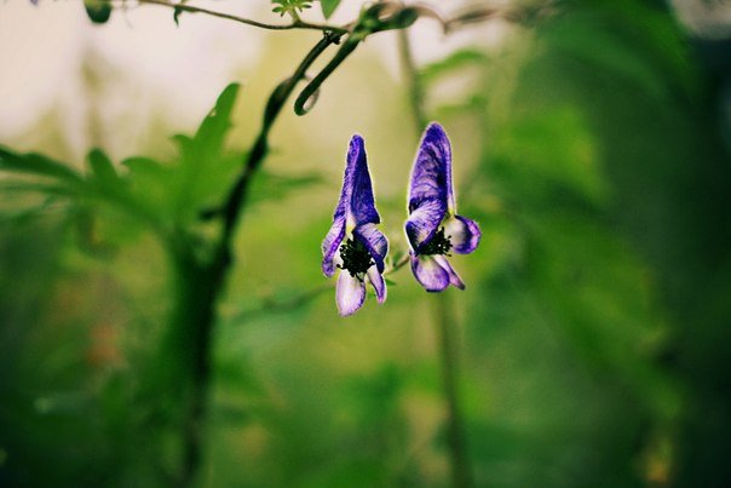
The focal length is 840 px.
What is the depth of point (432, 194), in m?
0.19
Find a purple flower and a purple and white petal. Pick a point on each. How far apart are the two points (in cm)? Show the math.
Purple flower: at (355, 236), depth ≈ 18.6 cm
Purple and white petal: at (360, 185), depth ≈ 18.5 cm
Offset across the image ≈ 1.1 cm
Depth offset = 18.6 - 18.5 = 0.1 cm
Straight-line distance = sqrt(offset across the image^2 + depth offset^2) = sqrt(1.1^2 + 0.1^2) = 1.1 cm
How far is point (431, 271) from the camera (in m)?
0.19
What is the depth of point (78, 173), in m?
0.27
